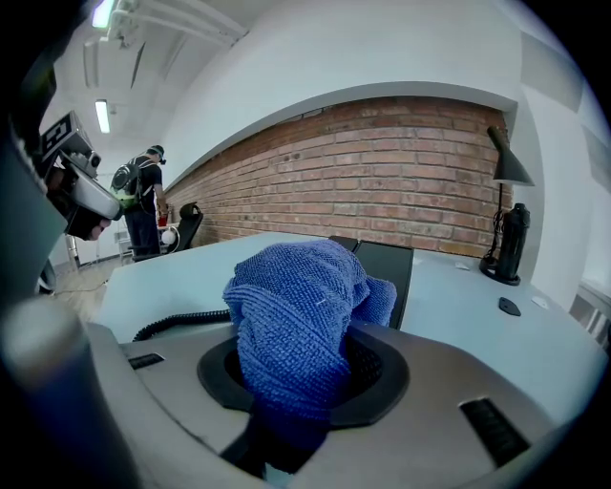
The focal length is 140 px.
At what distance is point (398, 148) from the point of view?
0.476 metres

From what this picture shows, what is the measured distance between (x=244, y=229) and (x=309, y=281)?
1103mm

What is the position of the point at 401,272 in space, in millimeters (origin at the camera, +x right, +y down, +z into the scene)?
(101, 31, 136)

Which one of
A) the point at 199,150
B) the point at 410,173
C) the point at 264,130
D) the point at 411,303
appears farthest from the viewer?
the point at 199,150

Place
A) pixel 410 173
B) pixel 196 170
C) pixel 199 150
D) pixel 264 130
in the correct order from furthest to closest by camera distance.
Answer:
pixel 196 170 > pixel 199 150 > pixel 264 130 > pixel 410 173

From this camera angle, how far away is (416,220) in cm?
50.5

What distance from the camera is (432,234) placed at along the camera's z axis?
0.480m

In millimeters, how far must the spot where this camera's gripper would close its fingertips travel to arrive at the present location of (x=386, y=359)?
70

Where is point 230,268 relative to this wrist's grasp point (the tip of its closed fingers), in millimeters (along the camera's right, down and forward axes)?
(-190, 14, 242)

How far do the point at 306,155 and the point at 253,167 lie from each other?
1.411ft

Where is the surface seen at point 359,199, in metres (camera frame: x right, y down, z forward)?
(0.239, -0.198, 0.609)

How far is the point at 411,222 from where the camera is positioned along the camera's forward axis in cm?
51.6

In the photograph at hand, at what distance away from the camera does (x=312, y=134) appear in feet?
2.125

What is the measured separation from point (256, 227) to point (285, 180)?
40.1 centimetres

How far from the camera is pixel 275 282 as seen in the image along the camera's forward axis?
7.5 centimetres

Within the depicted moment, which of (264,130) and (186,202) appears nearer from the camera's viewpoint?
(264,130)

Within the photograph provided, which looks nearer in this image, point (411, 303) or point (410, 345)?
point (410, 345)

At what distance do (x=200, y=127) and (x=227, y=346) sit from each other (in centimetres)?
179.8

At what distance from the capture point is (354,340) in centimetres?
7.4

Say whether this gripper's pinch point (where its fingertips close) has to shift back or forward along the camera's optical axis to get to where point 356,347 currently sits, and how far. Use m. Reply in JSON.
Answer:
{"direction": "back", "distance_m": 0.034}

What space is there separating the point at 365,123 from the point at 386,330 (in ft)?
2.526

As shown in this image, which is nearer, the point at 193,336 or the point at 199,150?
the point at 193,336

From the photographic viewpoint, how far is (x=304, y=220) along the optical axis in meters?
0.779

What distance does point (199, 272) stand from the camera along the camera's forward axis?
0.318 m

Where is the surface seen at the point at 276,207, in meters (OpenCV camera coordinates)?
(-0.182, -0.218, 0.861)

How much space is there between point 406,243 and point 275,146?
0.884 m

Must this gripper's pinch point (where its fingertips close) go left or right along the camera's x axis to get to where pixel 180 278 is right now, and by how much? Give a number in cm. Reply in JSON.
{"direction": "left", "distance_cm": 29.6}
